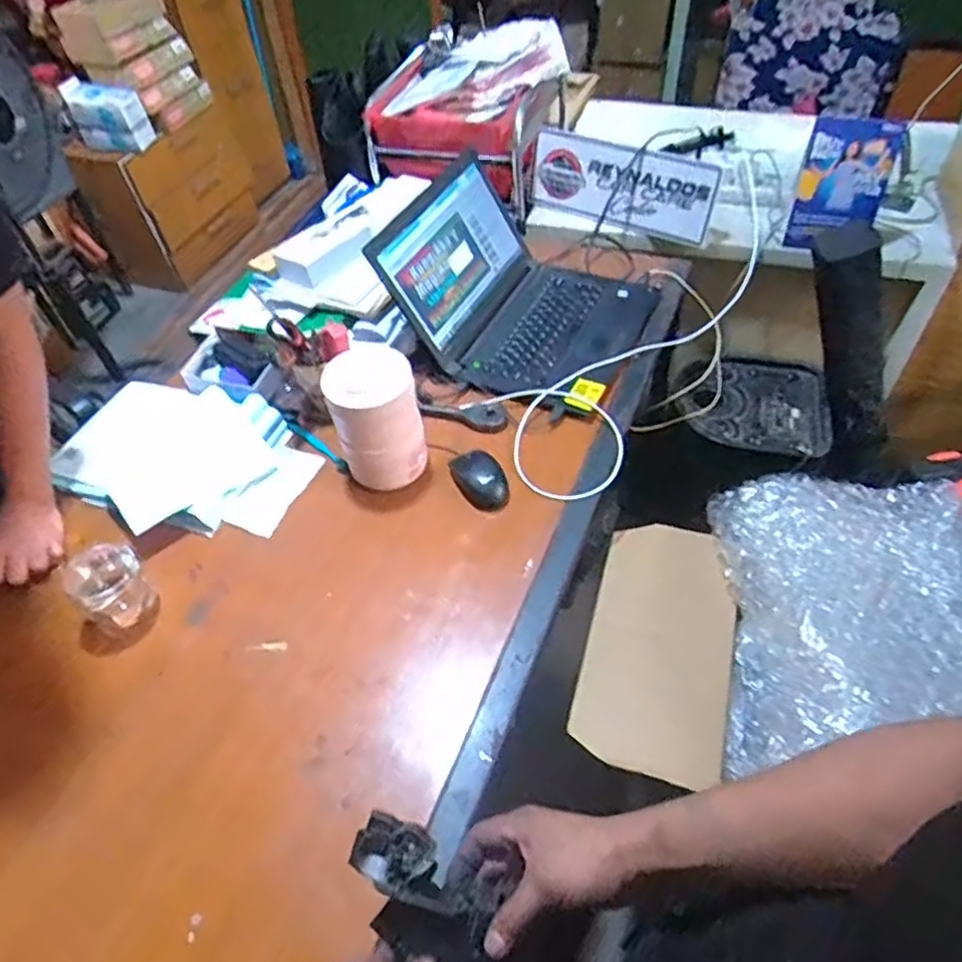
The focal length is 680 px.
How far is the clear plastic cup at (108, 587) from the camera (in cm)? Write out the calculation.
Edge pixels: (87, 547), (129, 629)
Real size ~ 11.0 cm
Size in pixels = sqrt((129 - 87)**2 + (629 - 547)**2) = 92 px
Distance = focal length * real size / size in pixels = 680 * 11.0 / 92 = 81.3 cm
